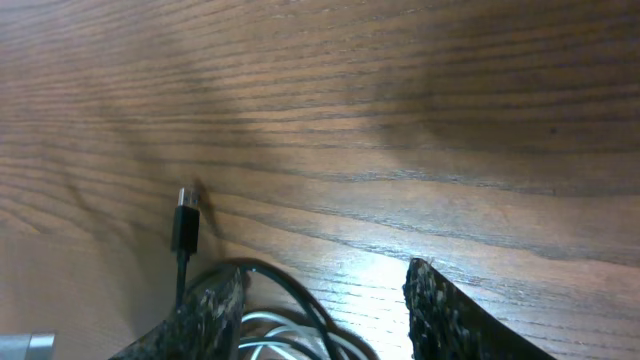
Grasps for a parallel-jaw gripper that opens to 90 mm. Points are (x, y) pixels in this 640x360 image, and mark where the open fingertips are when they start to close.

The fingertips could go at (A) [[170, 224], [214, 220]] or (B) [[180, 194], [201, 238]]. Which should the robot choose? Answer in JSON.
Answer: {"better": "A", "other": "finger_hits_object"}

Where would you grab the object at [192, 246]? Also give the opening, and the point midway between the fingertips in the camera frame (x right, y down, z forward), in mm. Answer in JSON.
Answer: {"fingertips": [[191, 187], [196, 268]], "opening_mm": 53, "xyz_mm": [-79, 32, 208]}

